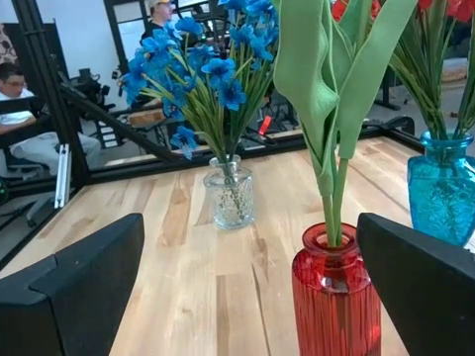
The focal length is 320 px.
Q1. Between the claim that the blue flower seen at x=233, y=97 is further left than the blue vase seen at x=448, y=183 and the claim that the blue vase seen at x=448, y=183 is further left than the blue flower seen at x=233, y=97, which is correct, the second claim or the first claim? Answer in JSON.
A1. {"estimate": "the first claim"}

Q2. Within the frame, could more equal-width items be lined up side by side to the right of the blue vase seen at x=448, y=183 than to its left? Answer in JSON.
A2. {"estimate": "no"}

Q3. In standard image coordinates, where y grows downward, which of the blue flower seen at x=233, y=97 or the blue vase seen at x=448, y=183 has the smaller y value? Answer in JSON.
A3. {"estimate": "the blue flower"}

